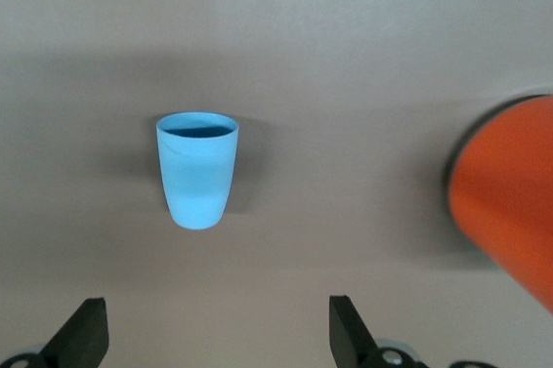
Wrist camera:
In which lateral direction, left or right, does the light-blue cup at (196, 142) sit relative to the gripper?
left

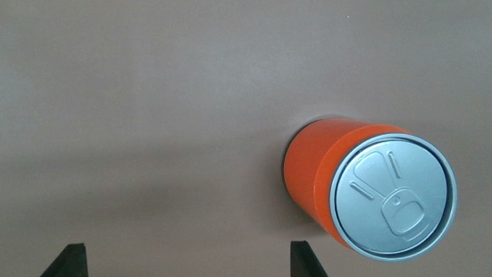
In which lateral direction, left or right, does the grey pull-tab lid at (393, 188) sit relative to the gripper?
right

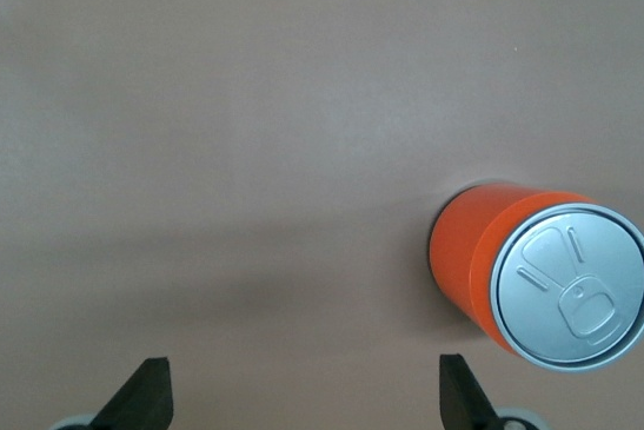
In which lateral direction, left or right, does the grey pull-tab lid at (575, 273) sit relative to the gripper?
right

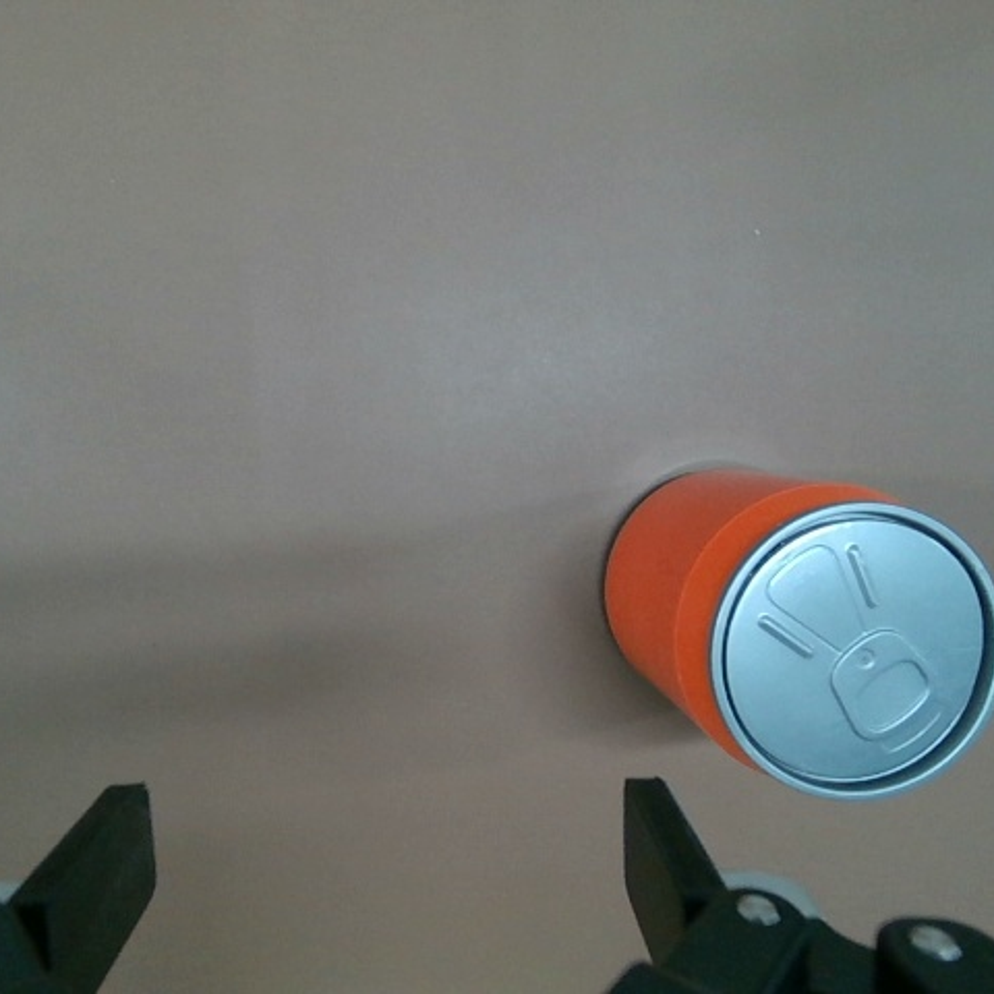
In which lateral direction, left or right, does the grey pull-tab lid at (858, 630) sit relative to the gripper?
right

